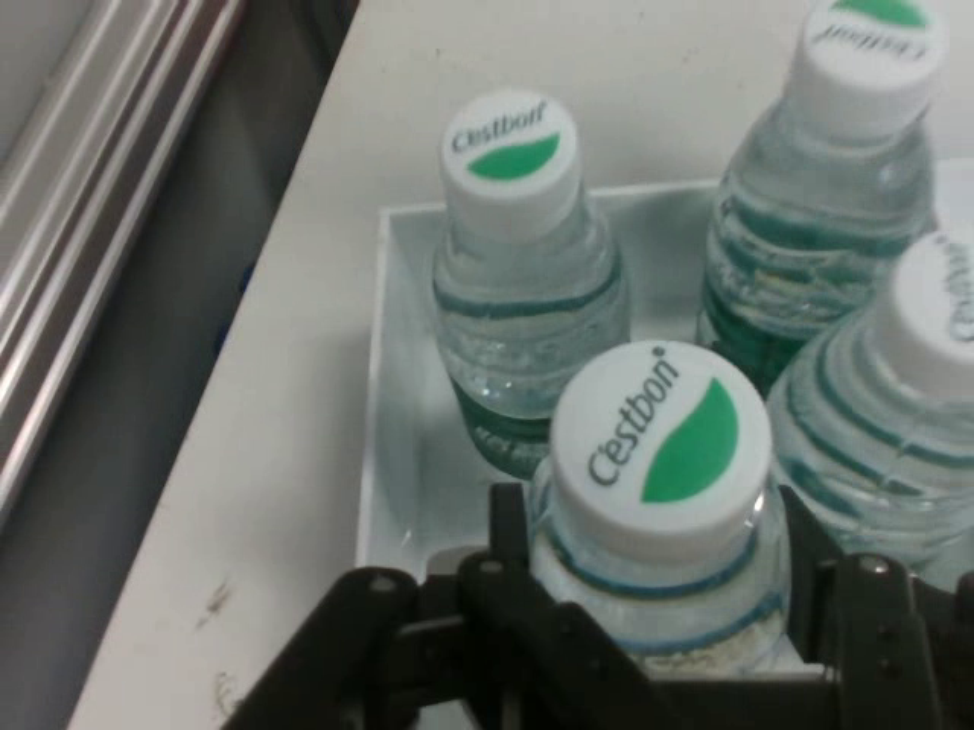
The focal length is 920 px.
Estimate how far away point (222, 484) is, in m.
0.397
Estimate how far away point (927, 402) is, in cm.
19.3
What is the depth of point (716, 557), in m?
0.143
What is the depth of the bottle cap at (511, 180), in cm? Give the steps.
True span ≈ 3.5 cm
Edge pixels: (505, 90), (516, 241)
Span in the image = √((516 - 505)² + (241 - 90)²) = 151 px
Distance from the camera = focal length × true span / span in the image = 920 × 3.5 / 151 = 21.3 cm
